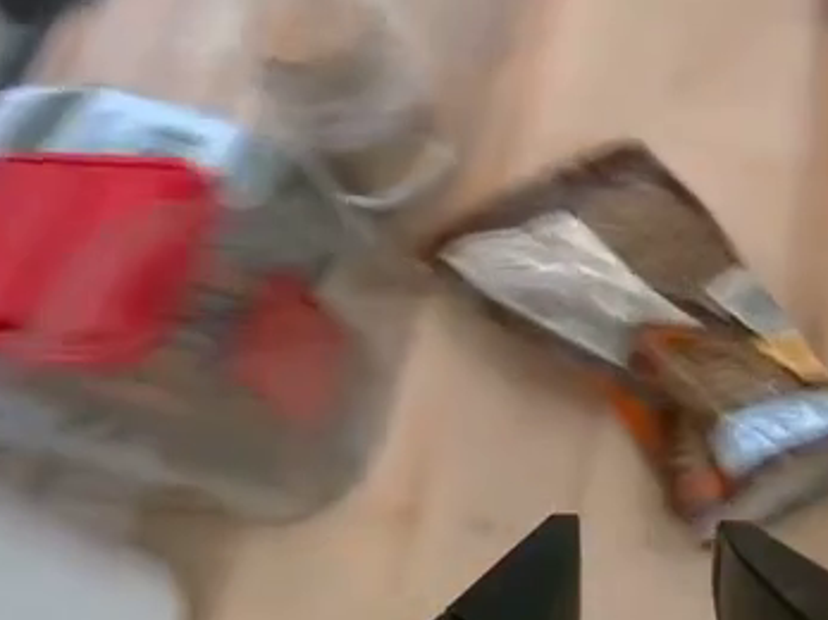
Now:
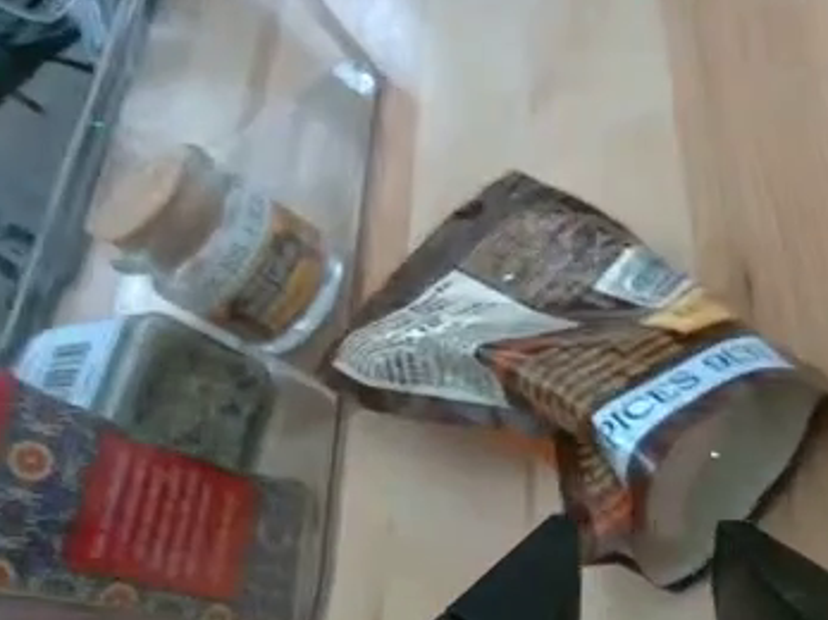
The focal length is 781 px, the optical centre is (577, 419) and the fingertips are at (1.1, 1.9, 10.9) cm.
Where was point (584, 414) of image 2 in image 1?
[713, 410]
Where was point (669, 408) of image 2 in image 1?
[786, 434]
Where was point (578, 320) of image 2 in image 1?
[695, 318]
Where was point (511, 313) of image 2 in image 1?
[632, 284]
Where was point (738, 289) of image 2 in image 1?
[812, 334]
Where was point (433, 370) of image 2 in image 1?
[566, 313]
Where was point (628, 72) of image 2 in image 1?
[756, 109]
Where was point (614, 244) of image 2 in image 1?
[721, 254]
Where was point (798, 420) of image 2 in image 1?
out of view
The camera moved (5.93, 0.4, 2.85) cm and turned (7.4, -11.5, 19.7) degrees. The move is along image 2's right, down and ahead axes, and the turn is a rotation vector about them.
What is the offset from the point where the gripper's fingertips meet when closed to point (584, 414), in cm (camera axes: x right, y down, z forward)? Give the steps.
Same point in image 1: (713, 410)
Lens distortion: small
Without the rotation = (713, 410) rotated by (-7.4, 11.5, -19.7) degrees = (886, 436)
Shift in x = 886 - 584 = 302 px
Pixels from centre = 886 - 577 = 309 px
Depth = (focal length * move right - pixels from centre * move ahead) / shift = (781 * 5.93 - 309 * 2.85) / 302 = (4631.33 - 880.65) / 302 = 3750.68 / 302 = 12.4 cm
Right of the camera = (x - centre x) * depth / focal length = (584 - 577) * 12.4 / 781 = 0.1 cm
Down from the camera = (y - centre y) * depth / focal length = (414 - 419) * 12.4 / 781 = -0.1 cm
Offset = (right, down, depth) - fingertips = (0.1, -0.1, 12.4) - (1.1, 1.9, 10.9) = (-1.0, -2.0, 1.5) cm
Is that point where the fingertips would close? no
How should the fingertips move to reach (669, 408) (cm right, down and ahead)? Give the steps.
Same point in image 1: (786, 434)
Lens distortion: small
Without the rotation = (786, 434) rotated by (-7.4, 11.5, -19.7) degrees = (975, 433)
Shift in x = 975 - 669 = 306 px
Pixels from centre = 975 - 577 = 398 px
Depth = (focal length * move right - pixels from centre * move ahead) / shift = (781 * 5.93 - 398 * 2.85) / 306 = (4631.33 - 1134.3) / 306 = 3497.03 / 306 = 11.4 cm
Right of the camera = (x - centre x) * depth / focal length = (669 - 577) * 11.4 / 781 = 1.3 cm
Down from the camera = (y - centre y) * depth / focal length = (408 - 419) * 11.4 / 781 = -0.2 cm
Offset = (right, down, depth) - fingertips = (1.3, -0.2, 11.4) - (1.1, 1.9, 10.9) = (0.2, -2.1, 0.5) cm
Is that point where the fingertips would close? maybe
